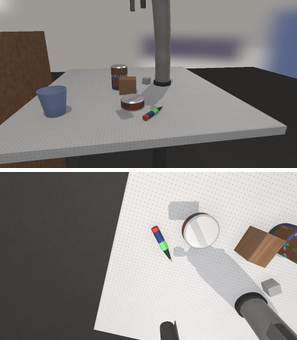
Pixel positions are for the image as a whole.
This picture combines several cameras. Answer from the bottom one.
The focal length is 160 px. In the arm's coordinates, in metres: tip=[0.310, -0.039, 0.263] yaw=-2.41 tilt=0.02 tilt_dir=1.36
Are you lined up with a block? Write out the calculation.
Block: at (259, 246)
Spot straight below the gripper: (171, 225)
Error right in the image ≈ 0.188 m
Error up in the image ≈ -0.027 m
Image right, in the arm's axes = (cos(yaw), sin(yaw)) = (cos(-2.41), sin(-2.41)) = (-0.744, -0.668)
Image up, in the arm's axes = (-sin(yaw), cos(yaw)) = (0.668, -0.744)
Move = error right * image right + error up * image up = 0.188 * (-0.744, -0.668) + (-0.027) * (0.668, -0.744) = (-0.158, -0.105) m
Goal = tip + move = (0.310, -0.039) + (-0.158, -0.105) = (0.152, -0.144) m
Length of the move = sqrt((-0.158)^2 + (-0.105)^2) = 0.190 m
Lined up (within 0.02 m)? 0.190 >= 0.02, so no
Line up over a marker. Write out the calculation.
Marker: at (161, 241)
Spot straight below the gripper: (171, 225)
Error right in the image ≈ -0.025 m
Error up in the image ≈ -0.035 m
Image right, in the arm's axes = (cos(yaw), sin(yaw)) = (cos(-2.41), sin(-2.41)) = (-0.744, -0.668)
Image up, in the arm's axes = (-sin(yaw), cos(yaw)) = (0.668, -0.744)
Move = error right * image right + error up * image up = -0.025 * (-0.744, -0.668) + (-0.035) * (0.668, -0.744) = (-0.005, 0.043) m
Goal = tip + move = (0.310, -0.039) + (-0.005, 0.043) = (0.305, 0.004) m
Length of the move = sqrt((-0.005)^2 + 0.043^2) = 0.043 m
Lined up before the move (within 0.02 m)? 0.043 >= 0.02, so no
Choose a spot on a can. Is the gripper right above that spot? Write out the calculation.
Can: at (200, 230)
Spot straight below the gripper: (171, 225)
Error right in the image ≈ 0.065 m
Error up in the image ≈ -0.001 m
Image right, in the arm's axes = (cos(yaw), sin(yaw)) = (cos(-2.41), sin(-2.41)) = (-0.744, -0.668)
Image up, in the arm's axes = (-sin(yaw), cos(yaw)) = (0.668, -0.744)
Move = error right * image right + error up * image up = 0.065 * (-0.744, -0.668) + (-0.001) * (0.668, -0.744) = (-0.049, -0.043) m
Goal = tip + move = (0.310, -0.039) + (-0.049, -0.043) = (0.261, -0.082) m
Length of the move = sqrt((-0.049)^2 + (-0.043)^2) = 0.065 m
Lined up (within 0.02 m)? 0.065 >= 0.02, so no
